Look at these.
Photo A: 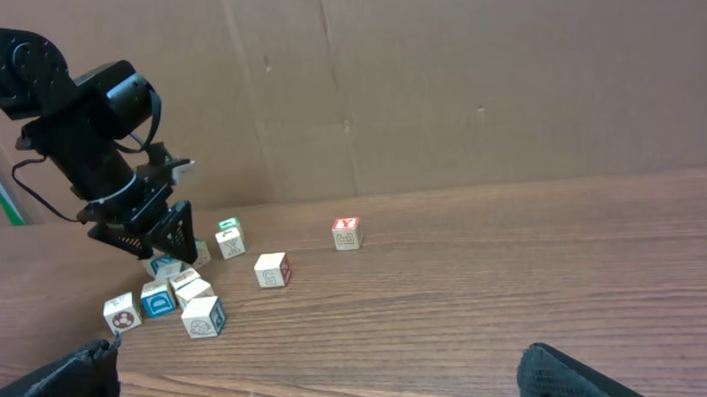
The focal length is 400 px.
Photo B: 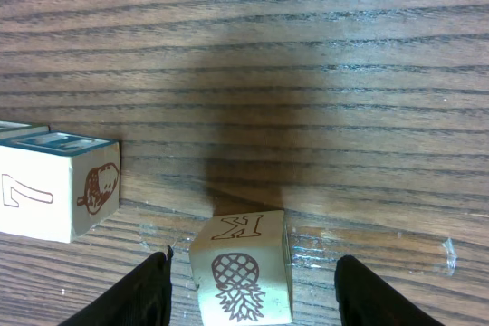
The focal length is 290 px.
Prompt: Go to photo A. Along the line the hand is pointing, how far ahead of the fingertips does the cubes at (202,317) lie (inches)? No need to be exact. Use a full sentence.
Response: The approach depth from the fingertips to the cubes at (202,317) is about 10 inches.

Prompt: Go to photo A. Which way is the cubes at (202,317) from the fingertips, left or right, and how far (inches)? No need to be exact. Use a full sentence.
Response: The lateral shift required before the jaws line up with the cubes at (202,317) is 5 inches to the left.

